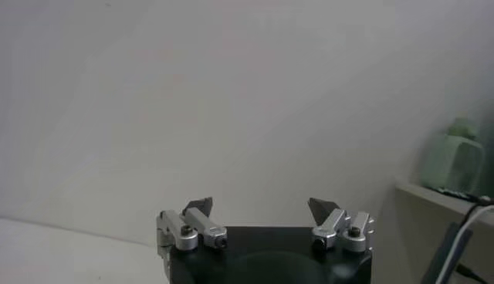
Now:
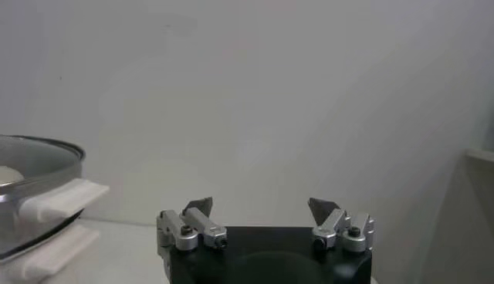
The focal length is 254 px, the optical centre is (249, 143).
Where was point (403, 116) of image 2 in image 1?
[341, 140]
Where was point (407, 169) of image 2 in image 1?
[340, 194]
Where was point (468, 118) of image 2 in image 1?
[399, 151]
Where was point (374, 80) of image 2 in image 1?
[318, 100]
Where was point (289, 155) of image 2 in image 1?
[224, 165]
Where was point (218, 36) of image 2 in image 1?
[163, 27]
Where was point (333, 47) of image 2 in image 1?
[281, 60]
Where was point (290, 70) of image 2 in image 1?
[235, 76]
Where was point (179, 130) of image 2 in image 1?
[105, 121]
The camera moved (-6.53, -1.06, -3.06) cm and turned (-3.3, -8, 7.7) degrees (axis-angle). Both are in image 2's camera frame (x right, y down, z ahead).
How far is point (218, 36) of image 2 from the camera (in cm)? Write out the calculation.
In image 1: (163, 27)
Lens distortion: small
Without the rotation = (163, 27) rotated by (3.3, 8, -7.7) degrees = (184, 24)
Parallax in x = 184 - 218 = -34 px
Pixels from centre = 184 - 249 = -65 px
Depth = (focal length * move right - pixels from centre * move ahead) / parallax = (254 * (-6.53) - (-65) * (-3.06)) / (-34) = (-1658.62 - 198.9) / (-34) = -1857.52 / (-34) = 54.6 cm
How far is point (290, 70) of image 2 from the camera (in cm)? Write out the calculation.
In image 1: (235, 76)
Lens distortion: small
Without the rotation = (235, 76) rotated by (3.3, 8, -7.7) degrees = (260, 60)
Parallax in x = 260 - 290 = -30 px
Pixels from centre = 260 - 249 = 11 px
Depth = (focal length * move right - pixels from centre * move ahead) / parallax = (254 * (-6.53) - 11 * (-3.06)) / (-30) = (-1658.62 - (-33.66)) / (-30) = -1624.96 / (-30) = 54.2 cm
